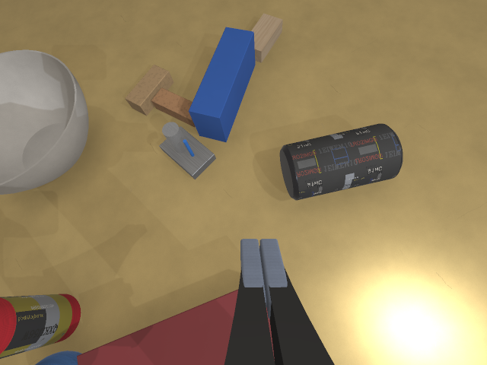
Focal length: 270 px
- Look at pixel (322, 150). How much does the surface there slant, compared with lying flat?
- 9 degrees
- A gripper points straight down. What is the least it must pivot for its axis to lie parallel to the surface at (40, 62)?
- 13 degrees
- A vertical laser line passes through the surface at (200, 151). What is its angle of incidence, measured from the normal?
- 0 degrees
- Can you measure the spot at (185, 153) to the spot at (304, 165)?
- 16.0 centimetres
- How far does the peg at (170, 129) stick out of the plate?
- 4.3 centimetres
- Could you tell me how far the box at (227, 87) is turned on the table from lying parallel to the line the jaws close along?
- 72 degrees
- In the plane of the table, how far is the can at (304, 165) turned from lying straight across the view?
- 12 degrees
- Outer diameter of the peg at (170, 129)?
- 2.0 centimetres
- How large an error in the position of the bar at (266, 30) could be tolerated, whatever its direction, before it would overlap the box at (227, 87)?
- 0.8 centimetres
